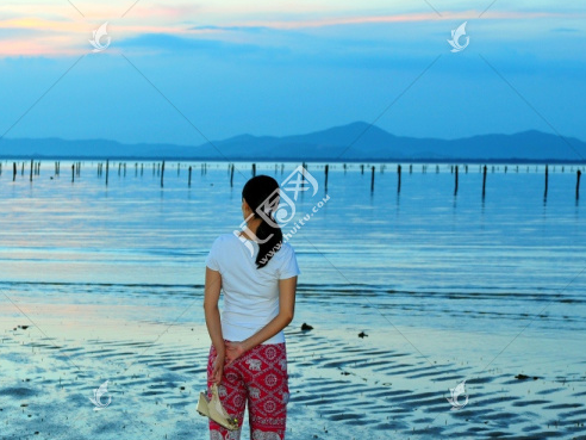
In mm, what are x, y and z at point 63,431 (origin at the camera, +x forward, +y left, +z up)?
(8767, 2081, -1914)

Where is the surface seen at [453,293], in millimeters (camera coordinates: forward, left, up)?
(20020, -3305, -1525)

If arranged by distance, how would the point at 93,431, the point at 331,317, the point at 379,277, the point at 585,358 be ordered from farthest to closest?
the point at 379,277 → the point at 331,317 → the point at 585,358 → the point at 93,431

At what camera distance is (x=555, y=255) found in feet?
94.8

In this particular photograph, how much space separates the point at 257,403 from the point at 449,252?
24.4 metres

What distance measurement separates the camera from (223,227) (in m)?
41.3

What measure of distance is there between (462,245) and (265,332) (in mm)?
27346

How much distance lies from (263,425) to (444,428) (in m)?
3.57

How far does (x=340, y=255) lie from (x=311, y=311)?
38.2ft

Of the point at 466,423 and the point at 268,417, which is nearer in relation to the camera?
the point at 268,417

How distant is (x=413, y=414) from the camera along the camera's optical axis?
9659 mm

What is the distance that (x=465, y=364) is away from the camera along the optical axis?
40.8ft

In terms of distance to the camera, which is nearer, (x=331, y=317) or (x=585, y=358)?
(x=585, y=358)

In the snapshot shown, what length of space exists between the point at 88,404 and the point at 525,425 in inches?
170

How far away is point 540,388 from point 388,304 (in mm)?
7151

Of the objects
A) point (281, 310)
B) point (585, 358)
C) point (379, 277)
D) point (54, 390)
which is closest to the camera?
point (281, 310)

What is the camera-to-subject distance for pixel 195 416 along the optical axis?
9343 millimetres

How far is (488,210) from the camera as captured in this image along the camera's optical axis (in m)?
54.9

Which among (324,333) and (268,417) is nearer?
(268,417)

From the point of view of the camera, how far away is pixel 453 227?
1644 inches

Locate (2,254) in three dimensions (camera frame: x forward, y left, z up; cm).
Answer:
(2708, 814, -97)

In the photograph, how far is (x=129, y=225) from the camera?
133 ft

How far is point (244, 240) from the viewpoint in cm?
583
